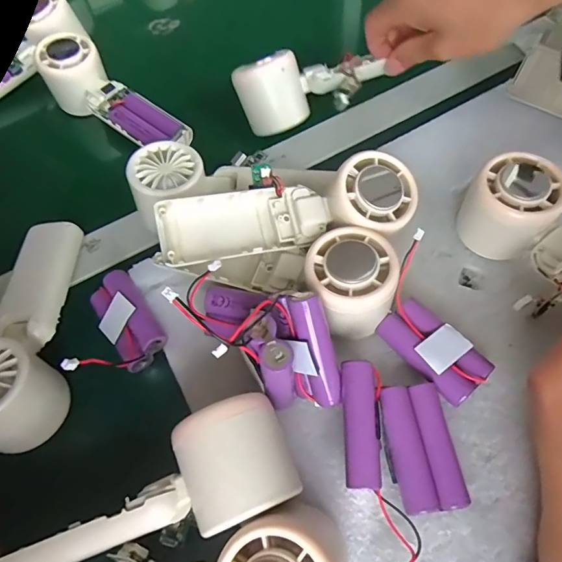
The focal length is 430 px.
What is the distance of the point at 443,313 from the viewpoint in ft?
0.95

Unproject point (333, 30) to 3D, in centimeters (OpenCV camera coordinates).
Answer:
(9.4, -44.6, 76.4)

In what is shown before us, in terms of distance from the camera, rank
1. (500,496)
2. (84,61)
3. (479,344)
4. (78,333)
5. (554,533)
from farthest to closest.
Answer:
(84,61)
(78,333)
(479,344)
(500,496)
(554,533)

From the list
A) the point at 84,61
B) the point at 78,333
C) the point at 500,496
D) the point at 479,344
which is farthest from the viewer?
the point at 84,61

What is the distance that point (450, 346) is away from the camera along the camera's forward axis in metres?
0.26

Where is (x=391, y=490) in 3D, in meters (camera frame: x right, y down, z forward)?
(0.063, 0.119, 0.244)

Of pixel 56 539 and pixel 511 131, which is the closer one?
pixel 56 539

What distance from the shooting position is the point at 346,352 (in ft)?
0.92

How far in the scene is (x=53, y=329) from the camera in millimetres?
290

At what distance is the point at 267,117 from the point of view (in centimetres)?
37.2

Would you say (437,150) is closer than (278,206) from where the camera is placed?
No

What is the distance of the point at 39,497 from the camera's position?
0.880 ft

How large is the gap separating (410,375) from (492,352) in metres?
0.06

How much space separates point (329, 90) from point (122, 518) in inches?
13.31

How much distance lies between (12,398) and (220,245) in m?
0.15

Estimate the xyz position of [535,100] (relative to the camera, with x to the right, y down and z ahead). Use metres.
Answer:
(0.219, -0.155, 0.370)

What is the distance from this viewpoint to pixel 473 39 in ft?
0.98

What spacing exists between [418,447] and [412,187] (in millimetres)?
159

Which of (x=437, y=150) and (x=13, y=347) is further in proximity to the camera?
(x=437, y=150)

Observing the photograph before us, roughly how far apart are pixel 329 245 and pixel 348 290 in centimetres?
3.4

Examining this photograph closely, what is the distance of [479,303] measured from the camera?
29.5 cm

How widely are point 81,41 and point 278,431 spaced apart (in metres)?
0.40

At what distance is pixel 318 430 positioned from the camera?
0.856 ft
